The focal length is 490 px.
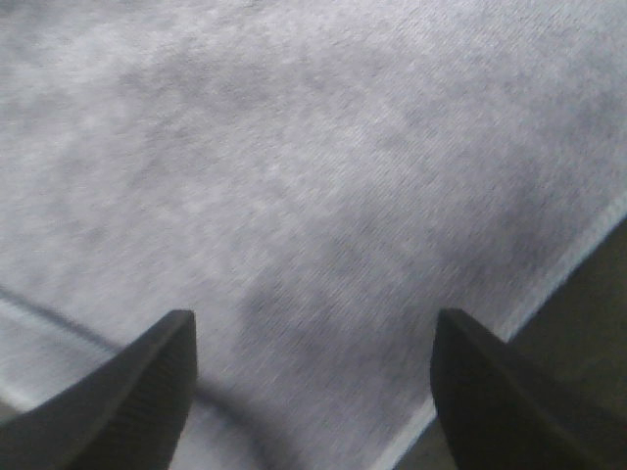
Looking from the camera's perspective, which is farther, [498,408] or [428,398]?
[428,398]

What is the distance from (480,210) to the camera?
0.162 metres

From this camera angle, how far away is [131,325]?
0.549ft

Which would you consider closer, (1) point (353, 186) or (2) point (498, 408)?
(2) point (498, 408)

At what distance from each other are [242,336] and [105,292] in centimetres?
4.9

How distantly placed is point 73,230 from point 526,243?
0.152 m

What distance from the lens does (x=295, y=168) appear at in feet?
0.542

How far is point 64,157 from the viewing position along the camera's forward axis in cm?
17.0

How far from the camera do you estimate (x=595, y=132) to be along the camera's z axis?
0.526 feet

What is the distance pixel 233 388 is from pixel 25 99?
122mm

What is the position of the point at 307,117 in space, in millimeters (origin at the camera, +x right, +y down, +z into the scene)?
(-2, -34, 165)

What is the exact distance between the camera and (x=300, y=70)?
0.543ft

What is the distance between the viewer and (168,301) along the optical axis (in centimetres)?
16.7

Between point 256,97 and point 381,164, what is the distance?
0.048 meters

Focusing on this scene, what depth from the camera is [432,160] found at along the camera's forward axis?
0.534 feet

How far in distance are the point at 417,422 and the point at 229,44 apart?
141mm

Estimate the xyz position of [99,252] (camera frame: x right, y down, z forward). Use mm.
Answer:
(-73, 12, 168)

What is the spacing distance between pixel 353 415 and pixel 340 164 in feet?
0.274

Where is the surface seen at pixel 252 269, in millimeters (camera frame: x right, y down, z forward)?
(-21, 17, 165)

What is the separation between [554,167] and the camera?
0.527 feet
